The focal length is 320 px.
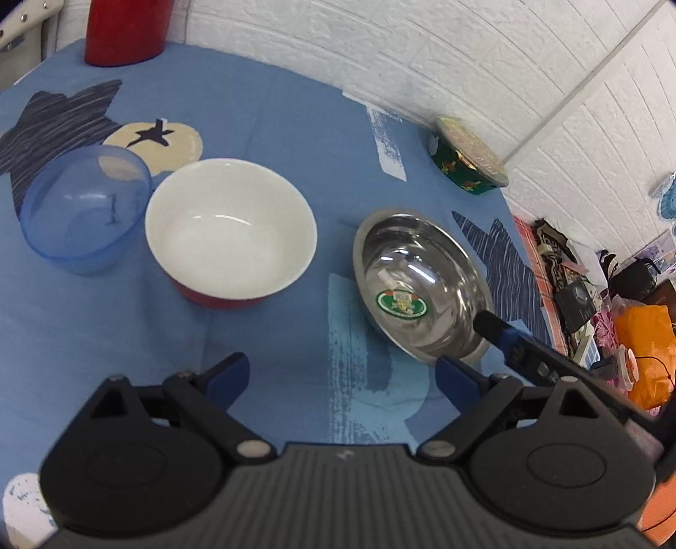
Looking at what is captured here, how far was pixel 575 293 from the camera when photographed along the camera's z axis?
1.992ft

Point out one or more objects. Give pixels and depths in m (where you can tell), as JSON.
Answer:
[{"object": "clear blue bowl", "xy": [84, 207]}, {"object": "red bowl", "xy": [230, 230], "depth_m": 0.223}]

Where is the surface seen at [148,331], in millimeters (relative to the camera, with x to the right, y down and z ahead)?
(-130, 33, 172)

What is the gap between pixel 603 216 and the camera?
71.0cm

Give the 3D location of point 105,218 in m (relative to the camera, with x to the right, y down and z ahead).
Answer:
(-0.190, -0.049, 0.187)

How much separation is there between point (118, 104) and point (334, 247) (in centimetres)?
30.3

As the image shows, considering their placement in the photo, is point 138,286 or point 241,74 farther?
point 241,74

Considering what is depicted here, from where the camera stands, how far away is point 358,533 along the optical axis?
38mm

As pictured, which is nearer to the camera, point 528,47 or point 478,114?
point 528,47

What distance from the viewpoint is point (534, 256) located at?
67.6 cm

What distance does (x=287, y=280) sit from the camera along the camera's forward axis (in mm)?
178

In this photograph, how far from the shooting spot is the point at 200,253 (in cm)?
20.6

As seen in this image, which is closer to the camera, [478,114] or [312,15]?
[312,15]

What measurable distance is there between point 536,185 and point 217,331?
2.461 ft

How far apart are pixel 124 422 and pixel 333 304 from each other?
200 millimetres

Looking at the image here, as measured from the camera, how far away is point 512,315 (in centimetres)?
36.9

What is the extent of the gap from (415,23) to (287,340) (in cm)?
48.9

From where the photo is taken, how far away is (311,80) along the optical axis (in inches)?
17.28
